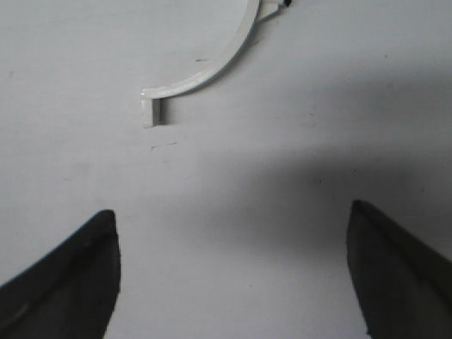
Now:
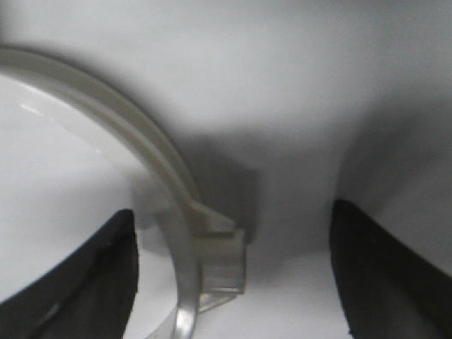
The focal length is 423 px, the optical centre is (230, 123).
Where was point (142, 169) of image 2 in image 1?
out of view
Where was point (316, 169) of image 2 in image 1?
out of view
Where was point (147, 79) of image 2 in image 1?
out of view
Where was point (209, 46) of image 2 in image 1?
out of view
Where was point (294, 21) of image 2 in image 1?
out of view
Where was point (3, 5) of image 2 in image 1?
out of view
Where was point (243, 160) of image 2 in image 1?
out of view
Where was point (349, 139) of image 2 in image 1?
out of view
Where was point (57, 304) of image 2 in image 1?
on the gripper
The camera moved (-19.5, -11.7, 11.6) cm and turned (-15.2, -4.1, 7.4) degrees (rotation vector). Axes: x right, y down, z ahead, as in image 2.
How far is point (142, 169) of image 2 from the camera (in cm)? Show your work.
In image 1: out of view, so can't triangulate
Depth by eye ≈ 10.2 cm
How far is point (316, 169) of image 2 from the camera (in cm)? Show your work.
In image 1: out of view, so can't triangulate
Depth by eye ≈ 11.8 cm
